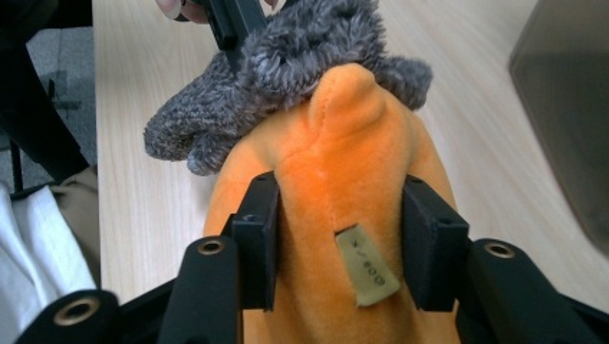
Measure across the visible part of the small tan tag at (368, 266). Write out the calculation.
Actual size ≈ 2.0 cm
Endpoints: (355, 225), (380, 300)
Apparent size = √((380 − 355)² + (300 − 225)²) = 79 px
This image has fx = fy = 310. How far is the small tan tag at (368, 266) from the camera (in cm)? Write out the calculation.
Depth = focal length × actual size / apparent size = 310 × 2.0 / 79 = 7.8 cm
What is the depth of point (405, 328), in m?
0.085
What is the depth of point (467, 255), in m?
0.069
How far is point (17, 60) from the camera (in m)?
0.311
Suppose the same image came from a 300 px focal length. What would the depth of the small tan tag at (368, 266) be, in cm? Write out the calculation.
Depth = focal length × actual size / apparent size = 300 × 2.0 / 79 = 7.6 cm
